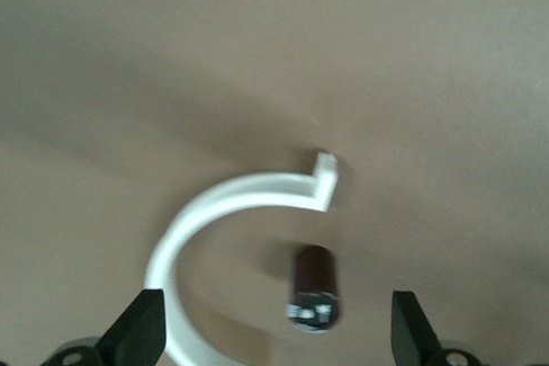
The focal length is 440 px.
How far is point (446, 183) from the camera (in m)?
0.264
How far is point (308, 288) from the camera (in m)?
0.250
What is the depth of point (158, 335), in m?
0.147
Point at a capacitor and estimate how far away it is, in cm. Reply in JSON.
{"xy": [315, 287], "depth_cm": 25.1}
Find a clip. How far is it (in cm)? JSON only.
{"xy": [176, 246], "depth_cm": 25.3}
